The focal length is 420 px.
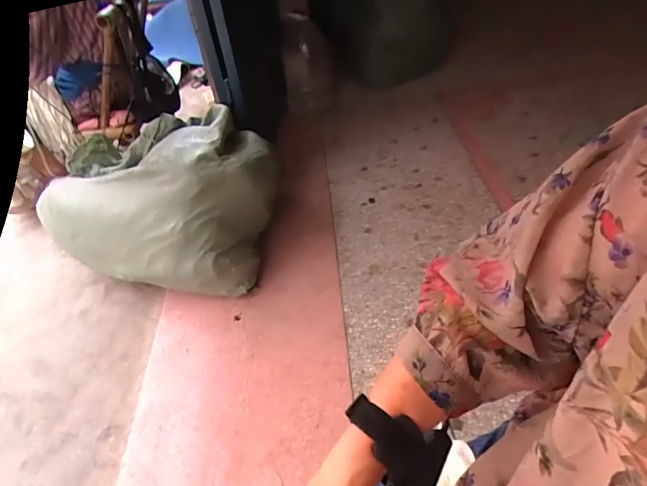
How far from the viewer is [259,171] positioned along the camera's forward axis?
1.21 metres

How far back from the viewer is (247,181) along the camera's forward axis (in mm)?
1107

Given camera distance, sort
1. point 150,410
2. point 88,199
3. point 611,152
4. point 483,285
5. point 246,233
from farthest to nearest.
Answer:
point 246,233 > point 88,199 > point 150,410 > point 483,285 > point 611,152

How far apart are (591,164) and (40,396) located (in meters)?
1.28

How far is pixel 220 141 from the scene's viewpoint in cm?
109.8

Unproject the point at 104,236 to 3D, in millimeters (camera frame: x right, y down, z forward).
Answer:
(-563, -18, 1071)

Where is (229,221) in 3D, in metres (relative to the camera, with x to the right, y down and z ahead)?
(-0.256, -0.058, 1.136)

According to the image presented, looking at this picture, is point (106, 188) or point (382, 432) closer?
point (382, 432)

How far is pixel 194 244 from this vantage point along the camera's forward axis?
1.11 metres

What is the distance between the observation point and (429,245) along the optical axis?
130.2 cm

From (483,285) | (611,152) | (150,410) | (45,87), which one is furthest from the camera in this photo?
(45,87)

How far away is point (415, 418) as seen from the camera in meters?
0.30

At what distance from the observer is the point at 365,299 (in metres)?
1.16

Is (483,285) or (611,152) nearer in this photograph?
(611,152)

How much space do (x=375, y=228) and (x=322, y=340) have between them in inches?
17.76

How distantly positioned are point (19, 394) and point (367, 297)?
94.5cm

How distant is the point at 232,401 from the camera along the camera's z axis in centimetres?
96.4

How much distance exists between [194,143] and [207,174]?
124mm

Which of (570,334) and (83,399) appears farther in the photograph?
(83,399)

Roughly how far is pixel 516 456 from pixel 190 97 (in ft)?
7.39

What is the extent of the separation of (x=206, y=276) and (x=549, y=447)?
981mm

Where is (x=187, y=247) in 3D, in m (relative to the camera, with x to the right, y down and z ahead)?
(-0.360, 0.012, 1.105)

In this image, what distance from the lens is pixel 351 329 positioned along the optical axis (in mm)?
1103
